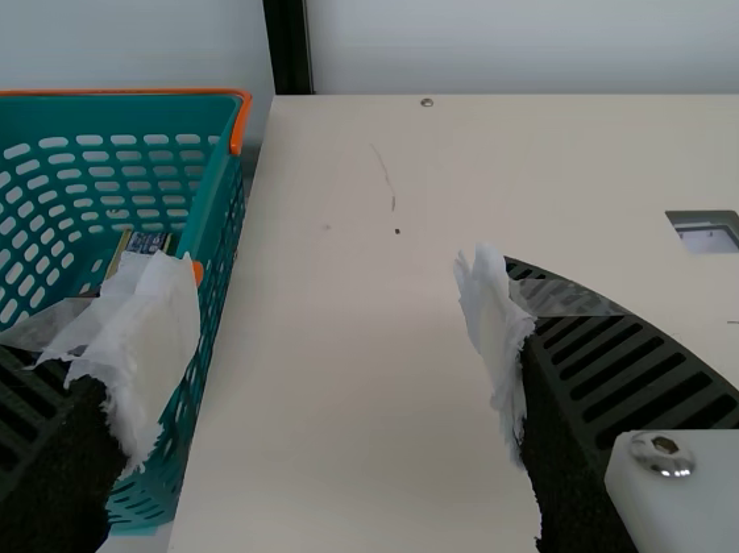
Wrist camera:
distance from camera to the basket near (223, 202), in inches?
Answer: 14.6 inches
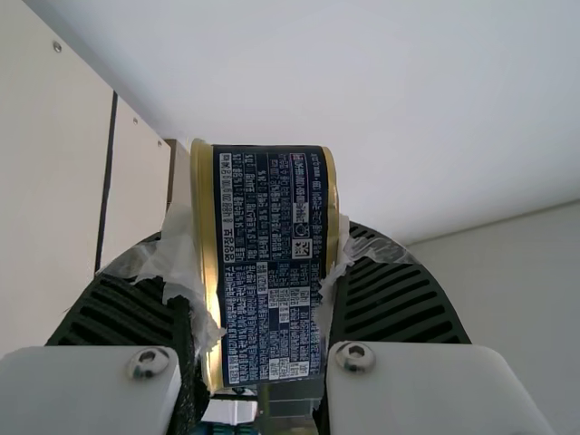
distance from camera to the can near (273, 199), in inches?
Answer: 4.2 inches
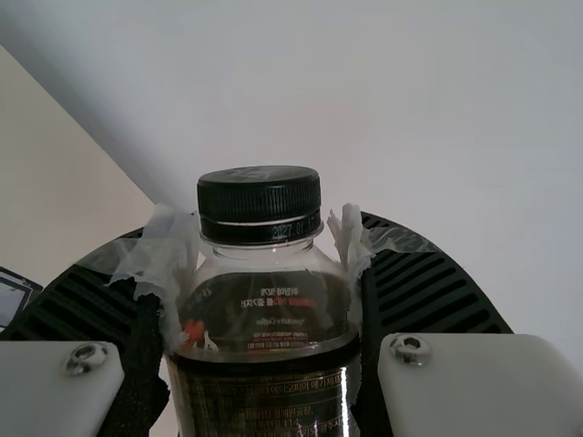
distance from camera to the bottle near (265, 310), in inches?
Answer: 3.8 inches
